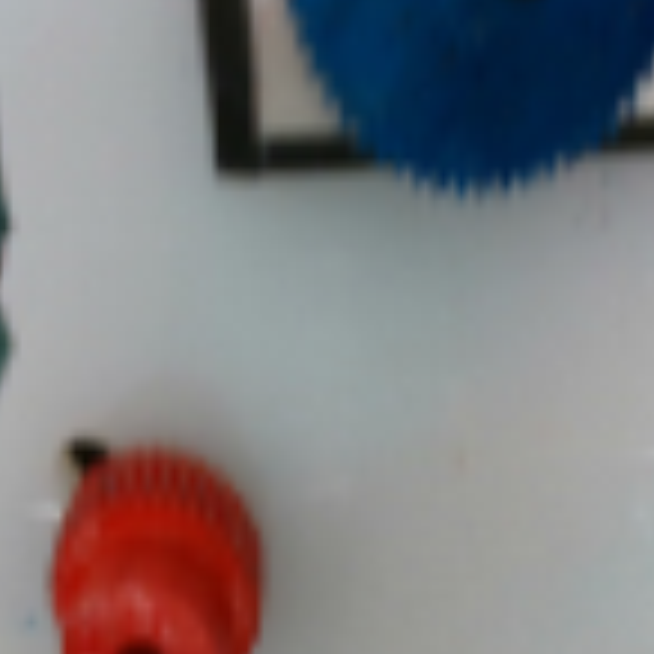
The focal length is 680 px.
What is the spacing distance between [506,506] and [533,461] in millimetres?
29

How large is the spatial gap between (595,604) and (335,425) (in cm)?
19.8

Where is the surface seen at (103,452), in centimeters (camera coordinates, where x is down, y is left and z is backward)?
(6.5, 11.6, -33.9)

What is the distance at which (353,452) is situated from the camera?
33.8 centimetres

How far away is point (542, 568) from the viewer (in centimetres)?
36.1

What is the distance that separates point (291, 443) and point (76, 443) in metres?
0.113

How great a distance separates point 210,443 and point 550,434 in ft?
0.568

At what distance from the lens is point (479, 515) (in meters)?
0.348

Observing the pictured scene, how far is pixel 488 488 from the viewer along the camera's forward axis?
343mm

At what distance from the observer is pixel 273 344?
1.053 feet

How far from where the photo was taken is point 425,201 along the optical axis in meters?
0.297

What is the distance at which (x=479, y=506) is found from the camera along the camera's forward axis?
346mm

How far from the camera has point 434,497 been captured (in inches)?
13.56

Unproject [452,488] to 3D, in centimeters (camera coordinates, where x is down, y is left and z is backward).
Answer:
(8.3, -6.5, -34.3)

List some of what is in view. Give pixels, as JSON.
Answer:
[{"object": "blue gear", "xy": [506, 58]}]
